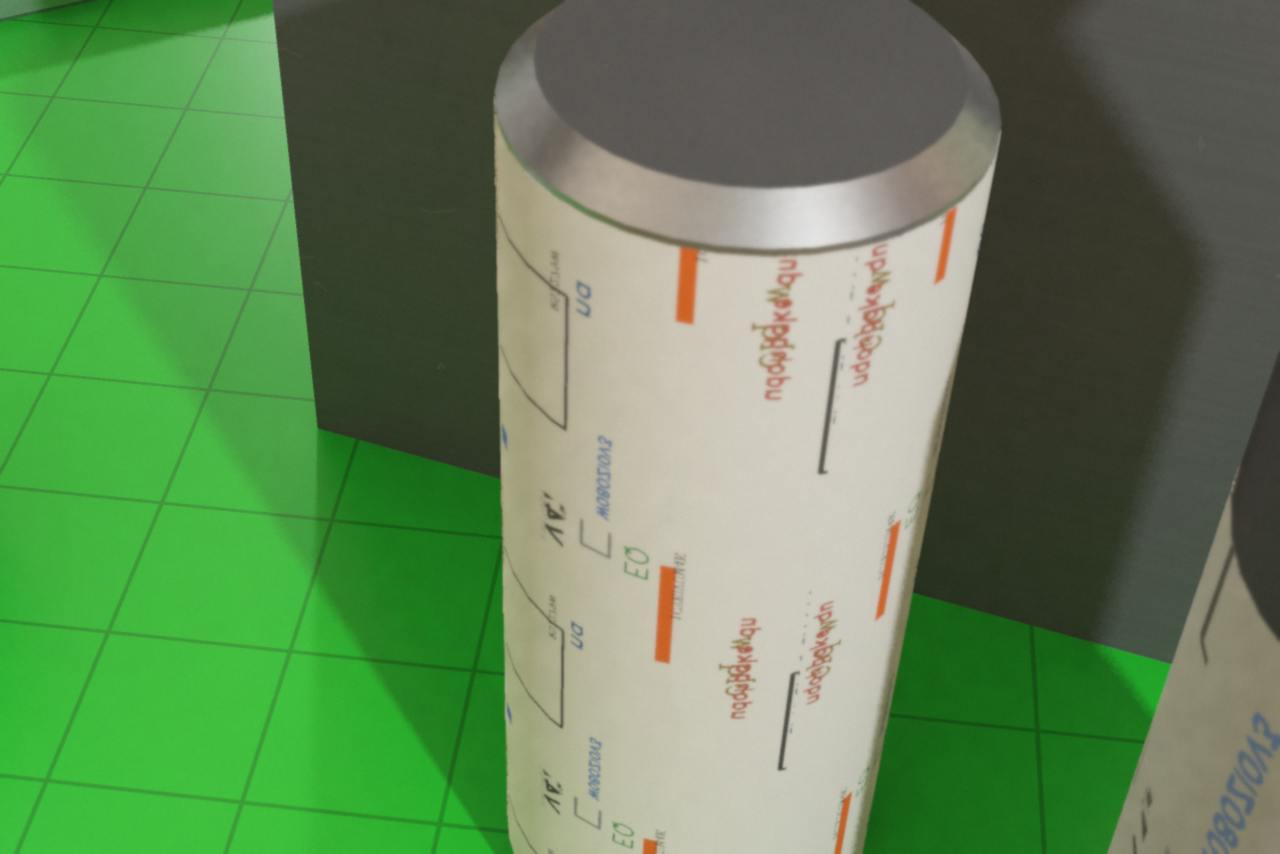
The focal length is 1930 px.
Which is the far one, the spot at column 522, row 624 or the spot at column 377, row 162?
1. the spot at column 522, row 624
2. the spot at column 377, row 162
2
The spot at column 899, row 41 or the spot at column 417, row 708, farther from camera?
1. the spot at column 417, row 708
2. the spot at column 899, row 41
1
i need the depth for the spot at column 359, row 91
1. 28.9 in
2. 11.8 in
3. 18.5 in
2
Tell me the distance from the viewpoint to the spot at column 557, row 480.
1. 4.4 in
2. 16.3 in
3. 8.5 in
3
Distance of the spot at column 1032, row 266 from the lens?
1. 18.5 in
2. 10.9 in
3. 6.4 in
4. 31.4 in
2
